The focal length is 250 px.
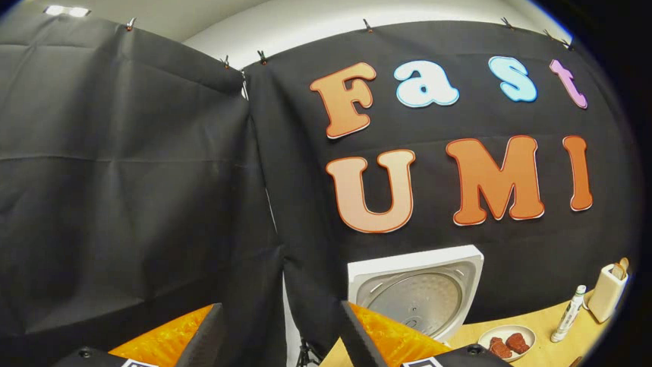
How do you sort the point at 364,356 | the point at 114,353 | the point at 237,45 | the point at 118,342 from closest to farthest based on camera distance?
the point at 114,353
the point at 364,356
the point at 118,342
the point at 237,45

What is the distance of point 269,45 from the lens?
1.091 metres

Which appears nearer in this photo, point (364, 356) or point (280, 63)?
point (364, 356)

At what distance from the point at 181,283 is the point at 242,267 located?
276mm

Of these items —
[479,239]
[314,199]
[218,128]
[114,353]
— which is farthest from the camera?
[314,199]

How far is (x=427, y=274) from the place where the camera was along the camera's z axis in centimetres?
33.3

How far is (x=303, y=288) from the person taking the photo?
980 millimetres

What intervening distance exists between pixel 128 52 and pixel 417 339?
2.984 ft

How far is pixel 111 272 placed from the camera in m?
0.320

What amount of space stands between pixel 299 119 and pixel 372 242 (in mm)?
636

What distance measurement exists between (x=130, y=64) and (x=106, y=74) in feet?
0.352

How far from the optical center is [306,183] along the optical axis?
999mm

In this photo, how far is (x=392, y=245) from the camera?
823 mm

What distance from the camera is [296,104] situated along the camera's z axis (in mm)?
1003

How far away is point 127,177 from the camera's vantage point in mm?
428

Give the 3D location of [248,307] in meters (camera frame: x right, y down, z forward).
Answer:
(-0.266, 0.514, 0.746)

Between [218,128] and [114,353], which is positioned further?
[218,128]

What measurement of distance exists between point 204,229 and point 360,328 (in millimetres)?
656

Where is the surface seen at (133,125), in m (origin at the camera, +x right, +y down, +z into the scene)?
(-0.484, -0.190, 0.467)

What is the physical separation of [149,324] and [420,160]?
95.0cm

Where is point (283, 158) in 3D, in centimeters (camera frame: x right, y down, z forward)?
(-17.9, -12.4, 102.5)

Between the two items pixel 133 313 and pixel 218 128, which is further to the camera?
pixel 218 128

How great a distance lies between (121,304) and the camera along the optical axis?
312mm
